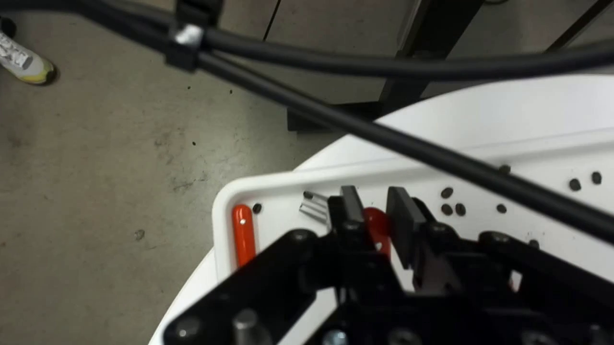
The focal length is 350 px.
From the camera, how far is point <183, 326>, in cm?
8.2 centimetres
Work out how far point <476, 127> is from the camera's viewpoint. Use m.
0.345 metres
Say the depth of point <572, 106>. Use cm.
34.5 centimetres
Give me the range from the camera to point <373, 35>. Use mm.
1166 millimetres
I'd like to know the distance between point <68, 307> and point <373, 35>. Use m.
1.281 metres
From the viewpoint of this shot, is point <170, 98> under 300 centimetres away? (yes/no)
yes
